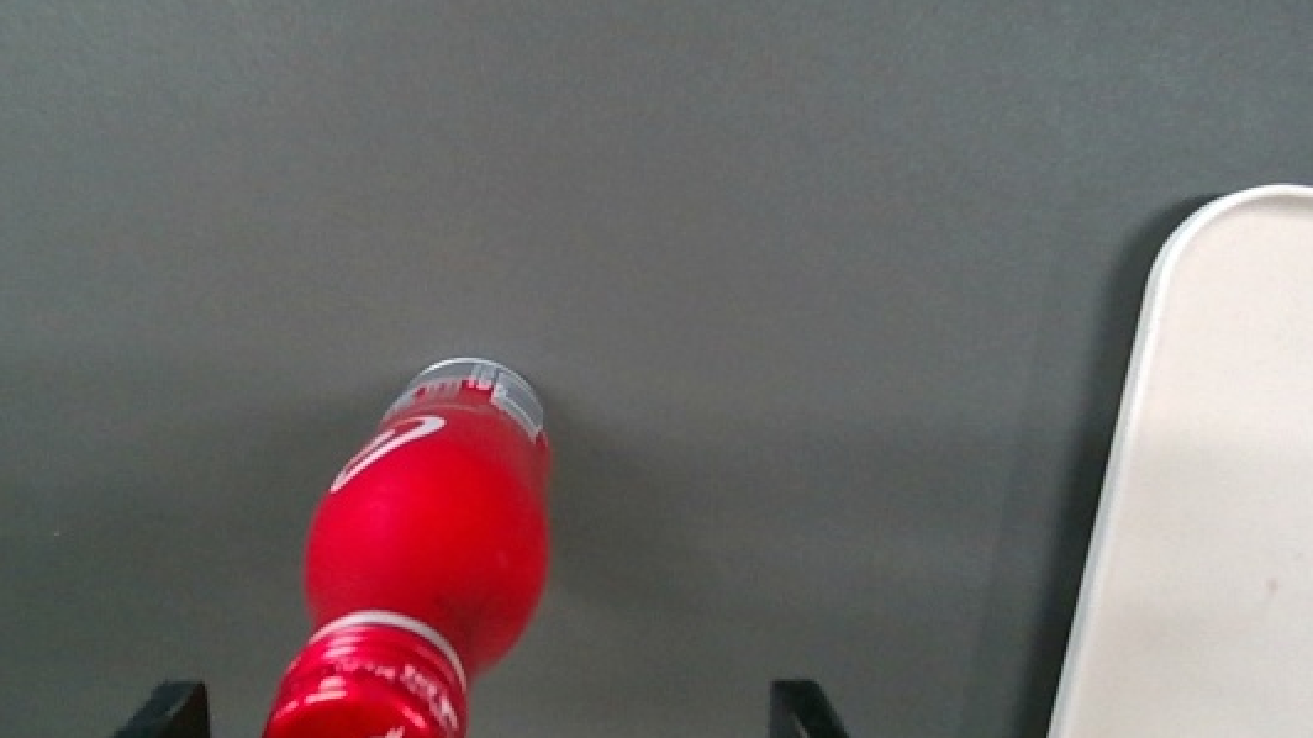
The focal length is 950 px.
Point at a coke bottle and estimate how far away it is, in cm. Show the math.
Location: (425, 556)
Edge pixels: (307, 553), (507, 649)
Apparent size = √((507 - 307)² + (649 - 553)²) = 222 px
Physical size ≈ 4.3 cm
Distance = focal length · physical size / apparent size = 950 · 4.3 / 222 = 18.4 cm
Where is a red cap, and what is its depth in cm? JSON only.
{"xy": [366, 726], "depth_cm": 12.8}
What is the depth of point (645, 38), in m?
0.291
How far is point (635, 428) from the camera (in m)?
0.313
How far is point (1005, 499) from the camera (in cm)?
31.9
